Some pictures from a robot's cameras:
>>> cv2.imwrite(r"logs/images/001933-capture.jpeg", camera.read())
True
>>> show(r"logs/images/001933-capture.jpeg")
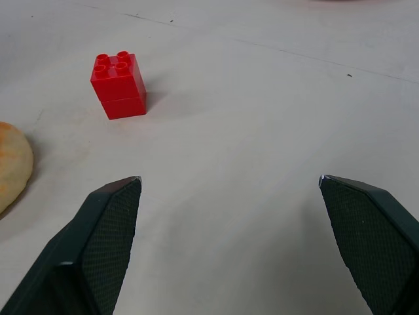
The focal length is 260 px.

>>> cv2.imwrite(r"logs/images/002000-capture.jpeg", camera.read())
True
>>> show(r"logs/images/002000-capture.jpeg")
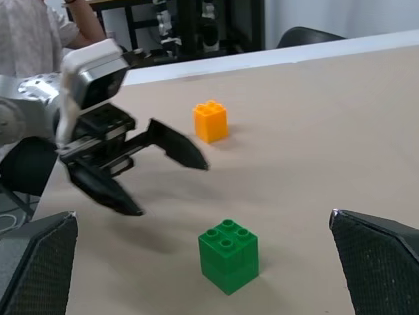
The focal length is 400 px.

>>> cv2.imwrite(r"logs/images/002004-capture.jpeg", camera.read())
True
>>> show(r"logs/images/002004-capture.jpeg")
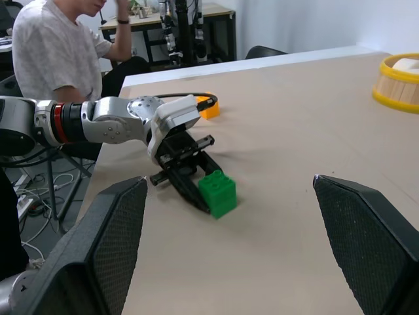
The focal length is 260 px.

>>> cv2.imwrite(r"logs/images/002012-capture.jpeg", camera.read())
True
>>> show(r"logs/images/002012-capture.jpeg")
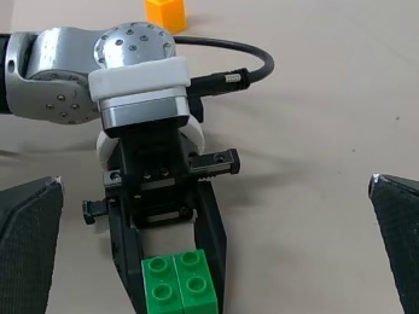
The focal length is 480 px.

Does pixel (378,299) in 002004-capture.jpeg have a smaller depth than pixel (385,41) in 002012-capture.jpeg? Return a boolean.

true

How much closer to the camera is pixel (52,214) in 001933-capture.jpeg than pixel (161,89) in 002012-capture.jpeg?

0.115 metres

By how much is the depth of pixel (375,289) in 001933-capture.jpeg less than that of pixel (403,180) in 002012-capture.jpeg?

0.029 metres

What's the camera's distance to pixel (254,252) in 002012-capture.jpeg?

roughly 0.285 metres

